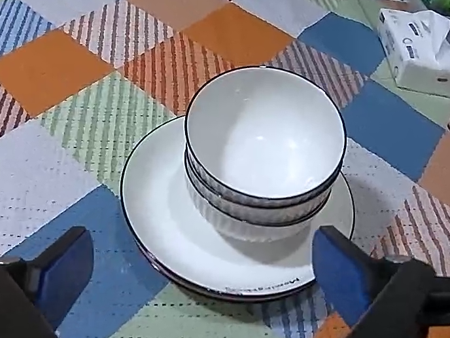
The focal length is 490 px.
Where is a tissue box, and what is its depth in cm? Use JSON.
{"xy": [422, 60], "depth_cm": 60.7}
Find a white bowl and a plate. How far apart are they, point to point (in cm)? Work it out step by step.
White bowl: pixel (262, 131), depth: about 36.4 cm
Plate: pixel (175, 238), depth: about 39.4 cm
Offset in the image plane: about 11.0 cm
Depth offset = 39.4 - 36.4 = 3.0 cm
Straight-line distance = sqrt(offset in the image plane^2 + depth offset^2) = sqrt(11.0^2 + 3.0^2) = 11.4 cm
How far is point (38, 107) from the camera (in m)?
0.516
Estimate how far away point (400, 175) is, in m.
0.507
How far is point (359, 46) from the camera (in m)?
0.709
